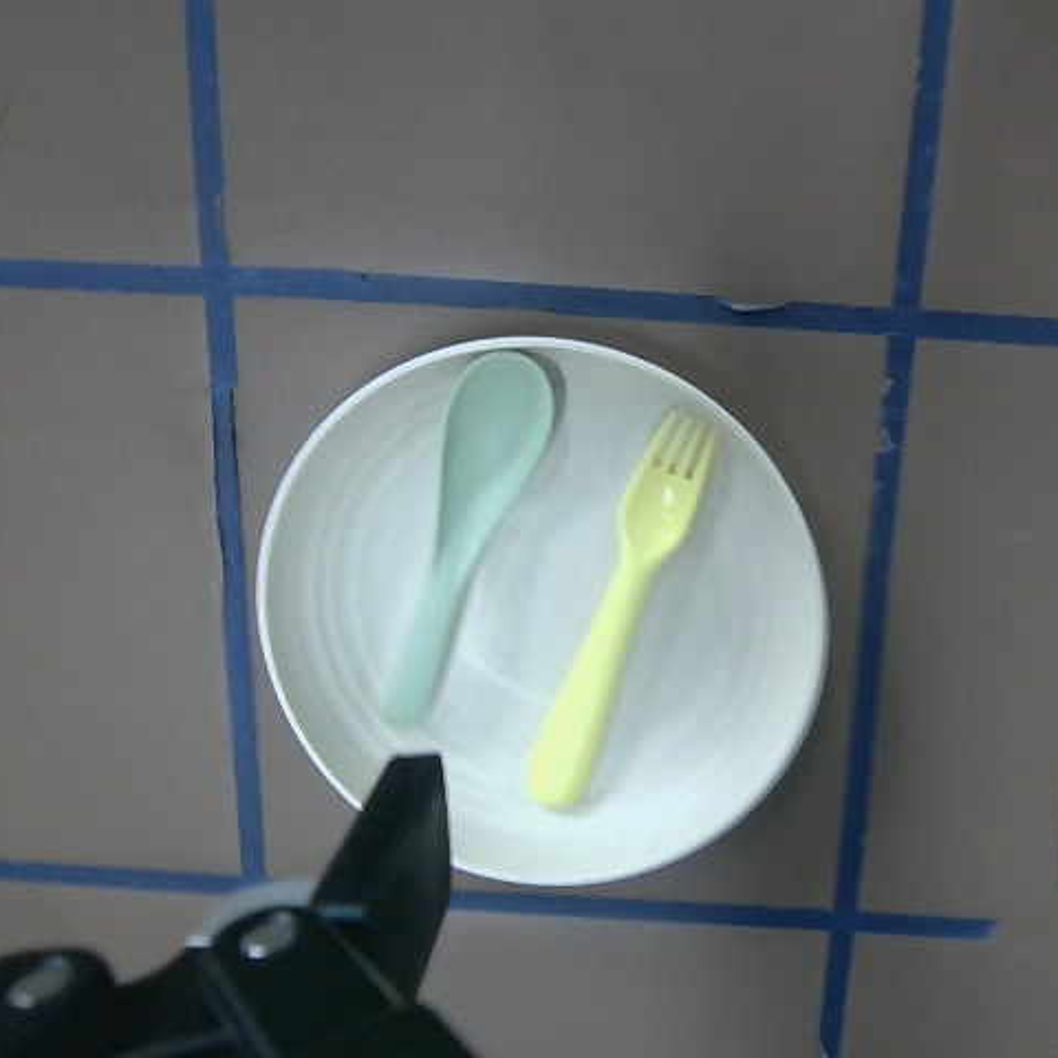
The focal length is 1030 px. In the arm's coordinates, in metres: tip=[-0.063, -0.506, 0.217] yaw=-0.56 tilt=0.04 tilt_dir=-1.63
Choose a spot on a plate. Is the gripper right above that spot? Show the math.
Plate: at (726, 662)
Where the gripper would land: (712, 485)
Offset right in the image ~ 0.004 m
Offset up in the image ~ -0.071 m
Image right, in the arm's axes = (cos(yaw), sin(yaw)) = (cos(-0.56), sin(-0.56)) = (0.847, -0.531)
Image up, in the arm's axes = (-sin(yaw), cos(yaw)) = (0.531, 0.847)
Move = offset right * image right + offset up * image up = 0.004 * (0.847, -0.531) + (-0.071) * (0.531, 0.847) = (-0.034, -0.062) m
Target = tip + move = (-0.063, -0.506) + (-0.034, -0.062) = (-0.097, -0.568) m
Length of the move = sqrt((-0.034)**2 + (-0.062)**2) = 0.071 m
Lined up (within 0.02 m)? 0.071 >= 0.02, so no
